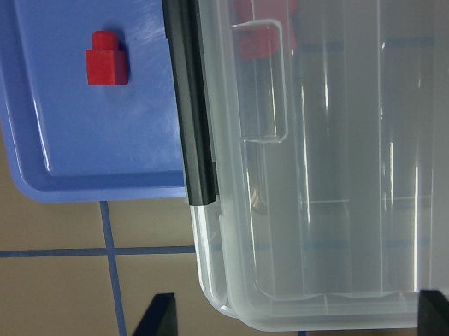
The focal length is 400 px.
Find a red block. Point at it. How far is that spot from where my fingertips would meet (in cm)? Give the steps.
Where the fingertips would meet: pixel (294, 300), depth ≈ 16.0 cm
Red block: pixel (106, 61), depth ≈ 42.0 cm
Ahead = object depth - fingertip depth = 42.0 - 16.0 = 26.0 cm
Right of the fingertips ≈ -17.9 cm
Down from the fingertips ≈ -15.9 cm
Distance = √(ahead² + right² + down²) = √(26.0² + (-17.9)² + (-15.9)²) = 35.3 cm
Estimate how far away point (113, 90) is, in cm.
45.7
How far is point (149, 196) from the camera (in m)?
0.460
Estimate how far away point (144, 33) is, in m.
0.441
